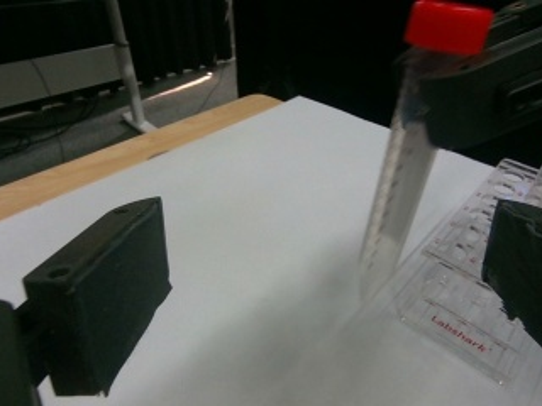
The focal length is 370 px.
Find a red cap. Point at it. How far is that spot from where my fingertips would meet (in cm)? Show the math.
Where the fingertips would meet: pixel (322, 227), depth ≈ 11.4 cm
Red cap: pixel (449, 26), depth ≈ 10.4 cm
Ahead = object depth − fingertip depth = 10.4 − 11.4 = -1.0 cm
Right of the fingertips ≈ 3.5 cm
Down from the fingertips ≈ -5.8 cm
Straight-line distance = √(ahead² + right² + down²) = √((-1.0)² + 3.5² + (-5.8)²) = 6.8 cm
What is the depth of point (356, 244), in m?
0.337
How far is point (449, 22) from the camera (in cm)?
10.4
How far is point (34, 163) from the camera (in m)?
1.539
